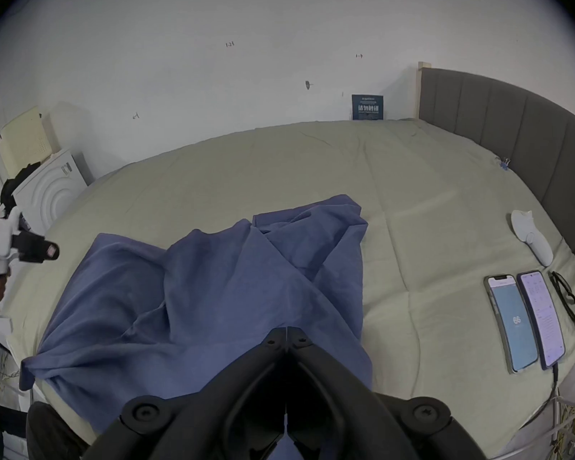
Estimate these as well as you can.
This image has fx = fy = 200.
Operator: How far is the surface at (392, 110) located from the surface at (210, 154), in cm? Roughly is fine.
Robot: Somewhere around 95cm.
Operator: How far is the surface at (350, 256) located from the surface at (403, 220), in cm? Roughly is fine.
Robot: Somewhere around 14cm.
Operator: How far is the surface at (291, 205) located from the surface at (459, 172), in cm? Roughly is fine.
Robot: Somewhere around 43cm.
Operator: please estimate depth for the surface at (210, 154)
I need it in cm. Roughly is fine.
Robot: Roughly 66cm from the viewpoint.
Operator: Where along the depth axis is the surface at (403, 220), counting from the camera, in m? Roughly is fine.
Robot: Roughly 0.29m.
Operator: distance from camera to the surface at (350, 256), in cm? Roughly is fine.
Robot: The depth is 22cm.
